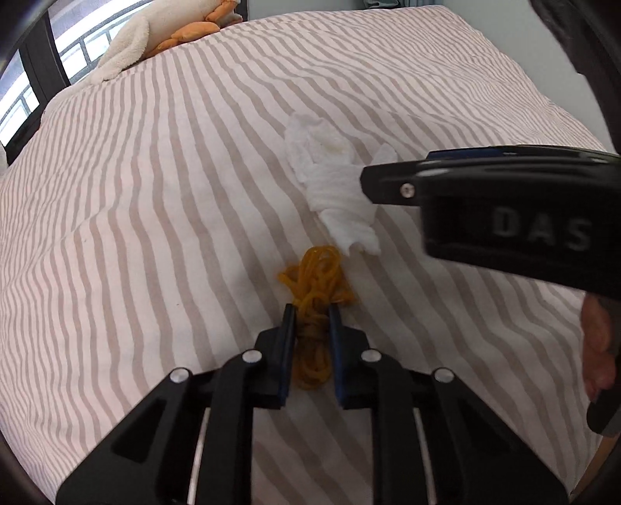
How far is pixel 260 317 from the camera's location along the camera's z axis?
0.396ft

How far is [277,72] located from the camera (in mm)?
240

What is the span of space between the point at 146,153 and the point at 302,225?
0.588 ft

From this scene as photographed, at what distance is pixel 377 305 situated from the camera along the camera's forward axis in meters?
0.127

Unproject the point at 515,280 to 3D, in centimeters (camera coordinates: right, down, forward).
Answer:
(15.5, 2.1, 13.2)

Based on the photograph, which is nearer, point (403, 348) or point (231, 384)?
point (231, 384)

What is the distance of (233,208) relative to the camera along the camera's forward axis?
0.487ft

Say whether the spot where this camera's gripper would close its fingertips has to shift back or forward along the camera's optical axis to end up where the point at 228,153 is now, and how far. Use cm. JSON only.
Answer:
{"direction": "forward", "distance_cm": 4.0}

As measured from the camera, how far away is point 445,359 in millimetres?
111

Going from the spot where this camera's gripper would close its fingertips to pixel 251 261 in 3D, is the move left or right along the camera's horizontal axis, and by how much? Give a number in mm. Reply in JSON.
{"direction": "left", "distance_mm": 35}

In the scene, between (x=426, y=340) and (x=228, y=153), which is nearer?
(x=426, y=340)

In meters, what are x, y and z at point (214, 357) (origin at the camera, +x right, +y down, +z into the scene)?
(-0.051, 0.055, 0.108)

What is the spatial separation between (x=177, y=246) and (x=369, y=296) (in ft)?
0.402

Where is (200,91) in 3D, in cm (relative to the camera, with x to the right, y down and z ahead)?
(-13.9, -20.0, 22.4)

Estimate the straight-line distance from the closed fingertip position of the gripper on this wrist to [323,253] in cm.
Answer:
3.5

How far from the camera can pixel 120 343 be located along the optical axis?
4.20 inches

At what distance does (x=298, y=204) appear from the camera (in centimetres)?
15.1

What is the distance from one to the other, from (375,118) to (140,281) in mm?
239

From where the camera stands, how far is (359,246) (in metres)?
0.131

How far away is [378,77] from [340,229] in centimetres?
25.6

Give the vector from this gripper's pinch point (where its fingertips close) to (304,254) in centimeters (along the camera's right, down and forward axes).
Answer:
(-0.4, -3.4, 0.8)

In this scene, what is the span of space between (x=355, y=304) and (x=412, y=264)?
0.045m

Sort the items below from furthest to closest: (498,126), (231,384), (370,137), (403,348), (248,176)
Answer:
(498,126) > (370,137) > (248,176) > (403,348) > (231,384)

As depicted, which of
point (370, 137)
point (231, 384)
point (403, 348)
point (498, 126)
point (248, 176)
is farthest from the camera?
point (498, 126)

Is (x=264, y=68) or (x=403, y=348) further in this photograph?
(x=264, y=68)

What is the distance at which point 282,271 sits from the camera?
13.2 cm

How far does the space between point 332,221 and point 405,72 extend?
0.308 m
